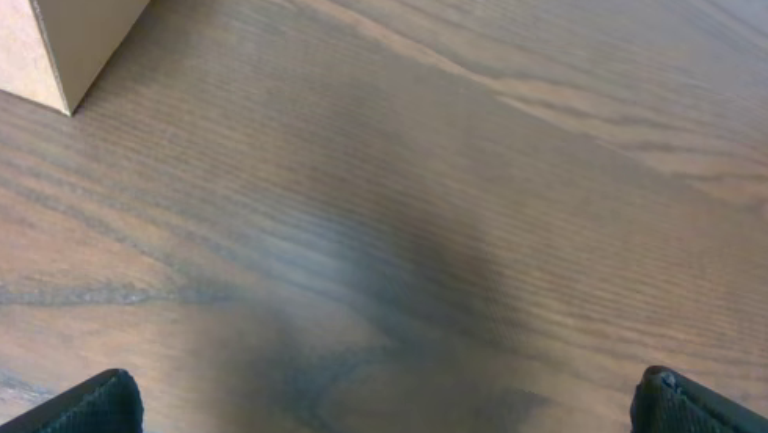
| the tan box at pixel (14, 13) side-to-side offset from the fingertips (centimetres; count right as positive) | -13.4 |
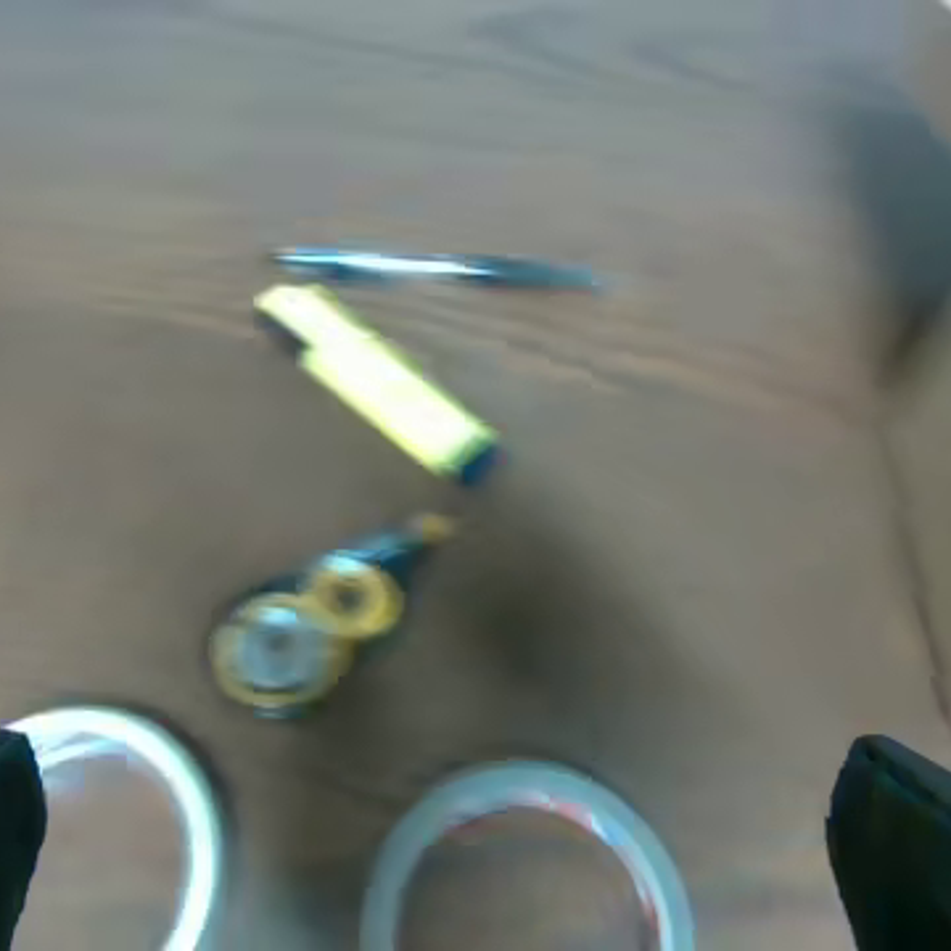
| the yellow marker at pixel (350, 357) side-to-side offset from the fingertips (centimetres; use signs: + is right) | -3.1 |
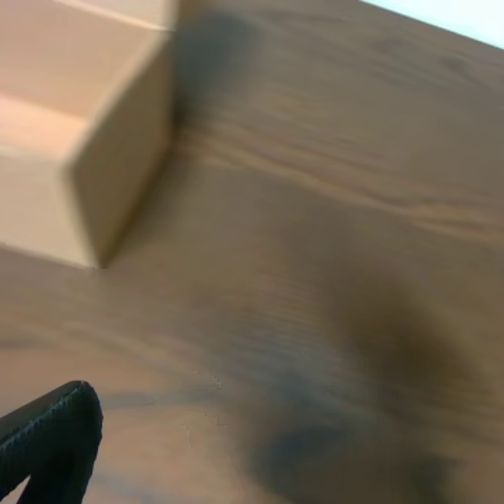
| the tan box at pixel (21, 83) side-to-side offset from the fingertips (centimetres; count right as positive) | -22.9 |
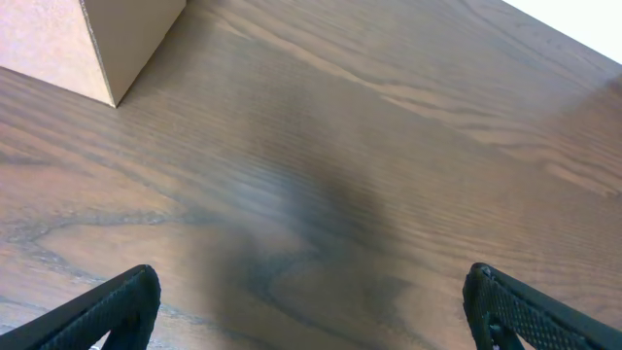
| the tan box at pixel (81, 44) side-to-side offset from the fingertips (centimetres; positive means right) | -13.5 |
